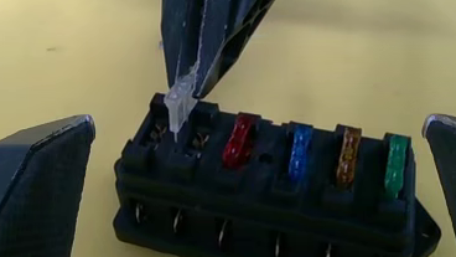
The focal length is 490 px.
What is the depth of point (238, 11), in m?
0.15
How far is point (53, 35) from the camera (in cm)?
25.8
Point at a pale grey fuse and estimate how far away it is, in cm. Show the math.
Pixel: (179, 109)
Endpoints: (169, 90), (195, 105)
Span in the image = √((195 - 169)² + (105 - 90)²) = 30 px
Physical span ≈ 1.0 cm
Depth = focal length × physical span / span in the image = 490 × 1.0 / 30 = 16.3 cm
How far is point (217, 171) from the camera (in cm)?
15.2
